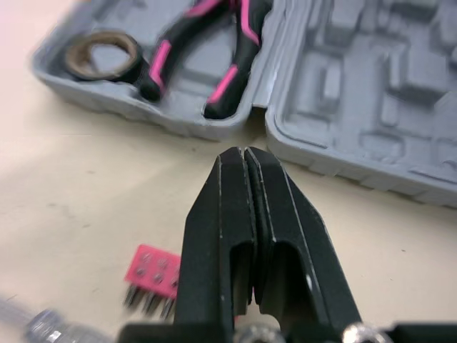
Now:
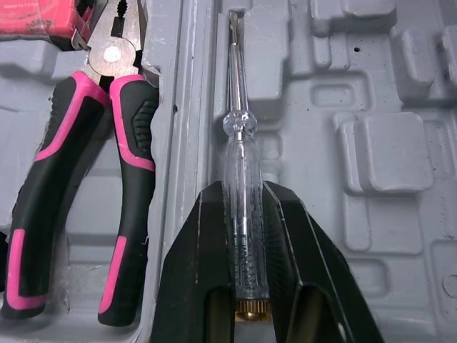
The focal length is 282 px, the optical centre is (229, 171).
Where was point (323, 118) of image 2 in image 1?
[376, 58]
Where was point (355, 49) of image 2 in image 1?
[407, 25]
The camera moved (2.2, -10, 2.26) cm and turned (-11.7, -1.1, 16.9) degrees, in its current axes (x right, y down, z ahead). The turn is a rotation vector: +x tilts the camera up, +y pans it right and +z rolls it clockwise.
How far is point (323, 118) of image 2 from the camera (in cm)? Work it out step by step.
Match in image 1: (376, 58)
Lens distortion: small
Corrected for the turn = (376, 58) rotated by (11.7, 1.1, -16.9) degrees = (349, -63)
Disparity in y = -63 - 118 = -181 px
Pixels from centre = -63 - 171 = -234 px
Depth = (focal length · move down - pixels from centre · move ahead) / disparity = (282 · (-10) - (-234) · 2.26) / (-181) = (-2820 - (-528.84)) / (-181) = -2291.16 / (-181) = 12.7 cm
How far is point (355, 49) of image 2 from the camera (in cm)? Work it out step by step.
Match in image 1: (407, 25)
Lens distortion: small
Corrected for the turn = (407, 25) rotated by (11.7, 1.1, -16.9) degrees = (376, -118)
Disparity in y = -118 - 49 = -167 px
Pixels from centre = -118 - 171 = -289 px
Depth = (focal length · move down - pixels from centre · move ahead) / disparity = (282 · (-10) - (-289) · 2.26) / (-167) = (-2820 - (-653.14)) / (-167) = -2166.86 / (-167) = 13.0 cm
